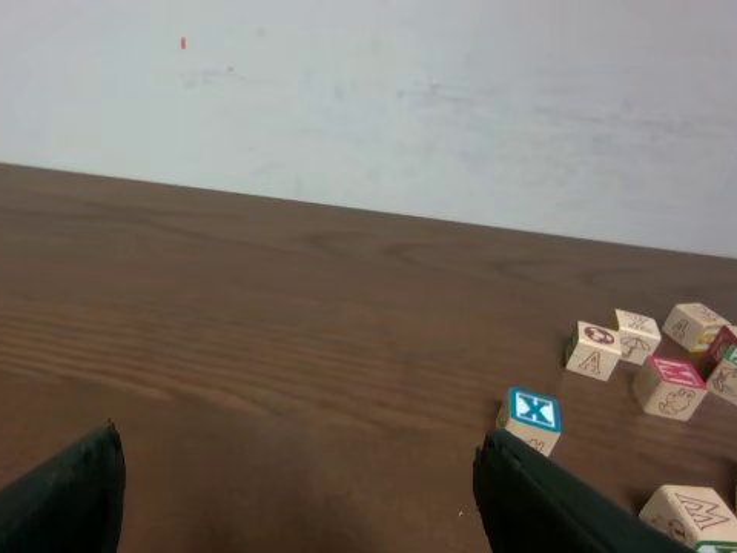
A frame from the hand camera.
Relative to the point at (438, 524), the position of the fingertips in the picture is higher.
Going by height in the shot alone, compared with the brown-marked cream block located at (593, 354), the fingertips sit lower.
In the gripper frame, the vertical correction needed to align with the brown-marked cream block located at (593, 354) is 5.6in down.
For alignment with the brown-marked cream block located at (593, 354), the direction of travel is right.
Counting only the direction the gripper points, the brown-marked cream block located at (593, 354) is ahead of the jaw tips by 9.3in.
